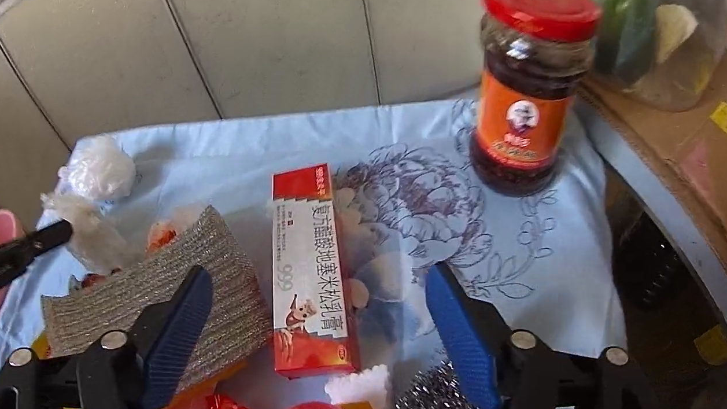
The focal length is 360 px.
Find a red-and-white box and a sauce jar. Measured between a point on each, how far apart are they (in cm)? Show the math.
Red-and-white box: pixel (312, 311), depth ≈ 18.0 cm
Sauce jar: pixel (537, 26), depth ≈ 12.9 cm
Difference in the image plane ≈ 17.3 cm
Depth difference = 18.0 - 12.9 = 5.1 cm
Straight-line distance = √(difference in the image plane² + depth difference²) = √(17.3² + 5.1²) = 18.0 cm
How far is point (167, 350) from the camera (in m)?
0.075
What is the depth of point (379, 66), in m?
0.862
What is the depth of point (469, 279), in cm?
19.4
